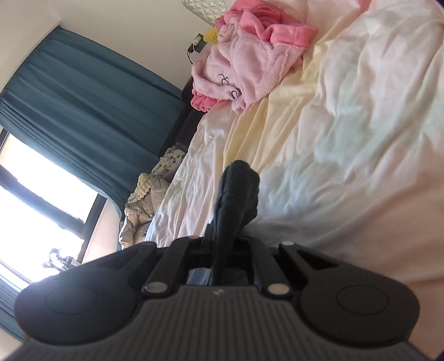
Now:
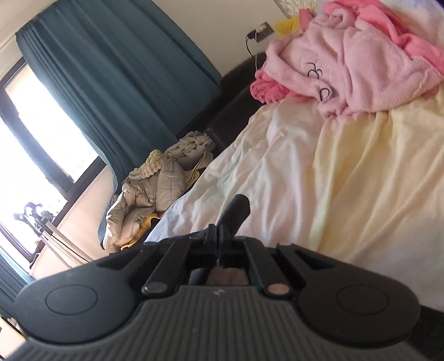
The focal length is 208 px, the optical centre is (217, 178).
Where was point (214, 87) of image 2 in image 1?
[178, 102]
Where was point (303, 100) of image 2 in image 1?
[225, 103]
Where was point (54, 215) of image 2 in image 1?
[75, 256]
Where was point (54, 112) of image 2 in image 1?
[48, 168]
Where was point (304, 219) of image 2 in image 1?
[215, 189]
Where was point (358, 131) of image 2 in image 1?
[248, 119]
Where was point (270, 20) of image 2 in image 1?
[201, 31]
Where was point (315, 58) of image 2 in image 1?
[221, 70]
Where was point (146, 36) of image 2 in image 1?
[105, 77]
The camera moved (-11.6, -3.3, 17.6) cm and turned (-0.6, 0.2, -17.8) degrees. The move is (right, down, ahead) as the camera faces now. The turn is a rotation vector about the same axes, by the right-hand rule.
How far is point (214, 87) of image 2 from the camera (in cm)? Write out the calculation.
Match in image 1: (178, 102)
Lens distortion: too large to triangulate
Estimated depth ≈ 167.0 cm
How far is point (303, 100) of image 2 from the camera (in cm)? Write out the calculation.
Match in image 1: (225, 103)
Lens distortion: too large to triangulate
Estimated depth ≈ 44.8 cm
